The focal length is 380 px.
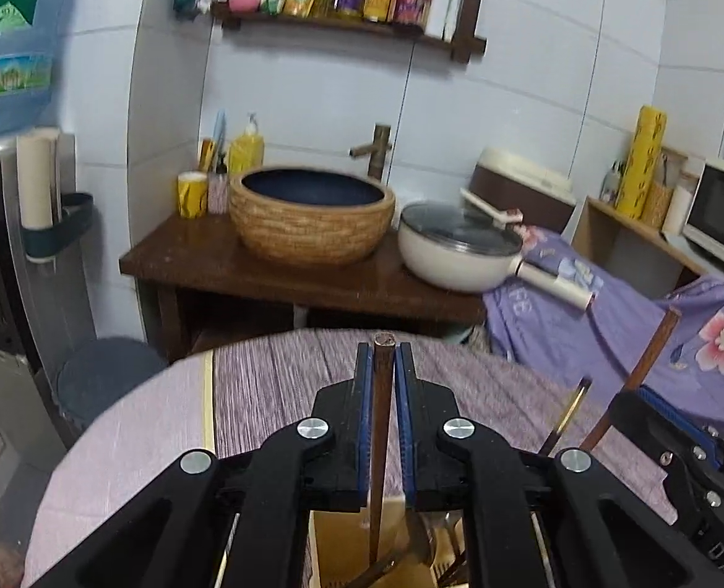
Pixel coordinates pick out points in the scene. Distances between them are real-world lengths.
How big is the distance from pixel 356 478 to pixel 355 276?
2.379 ft

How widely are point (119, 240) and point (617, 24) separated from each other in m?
1.586

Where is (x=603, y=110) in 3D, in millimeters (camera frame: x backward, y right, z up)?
(-961, 796, 588)

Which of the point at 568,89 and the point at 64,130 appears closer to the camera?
the point at 64,130

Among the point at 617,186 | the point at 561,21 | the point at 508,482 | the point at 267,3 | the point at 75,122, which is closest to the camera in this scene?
the point at 508,482

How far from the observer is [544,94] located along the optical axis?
3.114 ft

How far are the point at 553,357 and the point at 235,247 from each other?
73.3 centimetres

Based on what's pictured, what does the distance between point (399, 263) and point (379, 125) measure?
0.372 m

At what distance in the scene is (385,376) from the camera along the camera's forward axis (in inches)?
4.70

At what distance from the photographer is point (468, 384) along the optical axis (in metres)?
0.543

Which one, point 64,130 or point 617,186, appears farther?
point 617,186

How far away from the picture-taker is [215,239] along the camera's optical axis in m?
0.842

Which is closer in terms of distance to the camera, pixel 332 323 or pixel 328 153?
pixel 332 323

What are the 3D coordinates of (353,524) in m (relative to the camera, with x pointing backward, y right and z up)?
(-0.217, -0.008, -0.152)

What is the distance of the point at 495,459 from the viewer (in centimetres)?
7.0

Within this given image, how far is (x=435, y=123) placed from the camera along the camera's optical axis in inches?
39.46

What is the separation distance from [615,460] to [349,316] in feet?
1.986

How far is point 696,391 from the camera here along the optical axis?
1.710 feet

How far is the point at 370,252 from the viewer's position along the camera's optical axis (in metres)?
0.844

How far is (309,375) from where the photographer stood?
0.507 m

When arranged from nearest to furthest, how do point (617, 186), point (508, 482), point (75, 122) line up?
point (508, 482), point (75, 122), point (617, 186)

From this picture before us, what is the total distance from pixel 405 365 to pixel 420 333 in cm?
72.1

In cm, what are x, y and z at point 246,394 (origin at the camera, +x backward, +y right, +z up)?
(-45.2, -14.4, -12.7)
